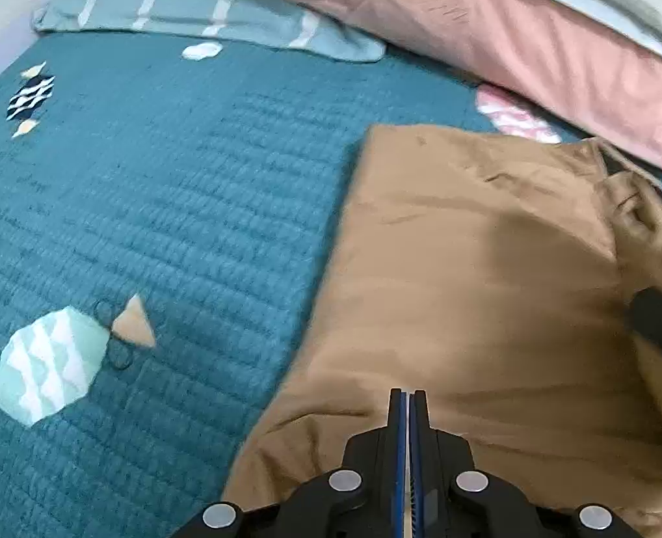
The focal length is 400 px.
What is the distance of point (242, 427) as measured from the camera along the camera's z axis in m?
0.183

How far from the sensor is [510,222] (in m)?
0.218

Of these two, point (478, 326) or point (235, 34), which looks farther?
point (235, 34)

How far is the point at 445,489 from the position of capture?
72 millimetres

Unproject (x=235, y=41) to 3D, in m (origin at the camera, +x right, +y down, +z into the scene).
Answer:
(-0.111, -0.239, 0.367)

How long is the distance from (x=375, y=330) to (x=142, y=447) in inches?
5.27

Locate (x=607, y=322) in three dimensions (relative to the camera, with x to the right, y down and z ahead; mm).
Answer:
(151, 27, 180)

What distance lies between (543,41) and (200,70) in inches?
12.33

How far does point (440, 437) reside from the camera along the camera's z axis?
0.294ft

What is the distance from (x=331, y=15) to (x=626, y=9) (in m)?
0.282

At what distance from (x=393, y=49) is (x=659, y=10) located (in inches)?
10.54

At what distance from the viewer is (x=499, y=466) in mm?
143

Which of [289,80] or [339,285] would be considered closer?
[339,285]

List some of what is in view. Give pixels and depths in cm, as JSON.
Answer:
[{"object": "teal quilted bedspread", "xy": [132, 195], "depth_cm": 25.8}]

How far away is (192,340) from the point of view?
0.206m

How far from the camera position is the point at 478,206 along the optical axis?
223mm

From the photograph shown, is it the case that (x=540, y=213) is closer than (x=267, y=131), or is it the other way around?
(x=540, y=213)

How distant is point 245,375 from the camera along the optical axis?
0.650 feet
